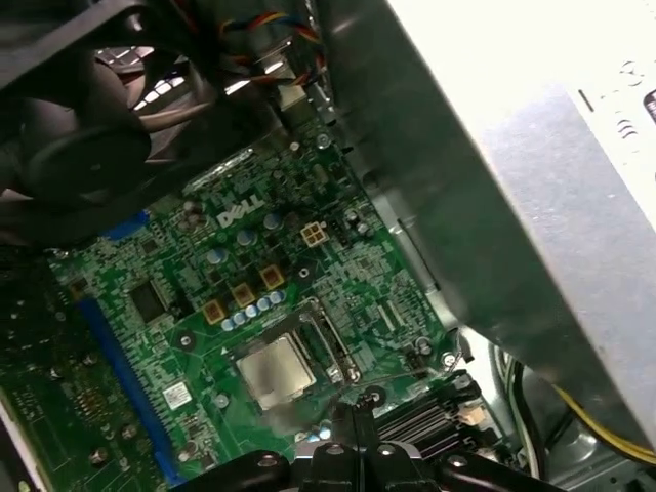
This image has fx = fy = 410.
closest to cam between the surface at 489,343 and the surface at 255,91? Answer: The nearer one is the surface at 255,91.
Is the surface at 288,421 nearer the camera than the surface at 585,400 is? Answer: no
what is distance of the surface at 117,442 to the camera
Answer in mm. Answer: The depth is 189 mm.
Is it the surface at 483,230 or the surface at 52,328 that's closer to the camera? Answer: Closer: the surface at 483,230
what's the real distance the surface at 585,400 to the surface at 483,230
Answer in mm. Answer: Looks like 44 mm.
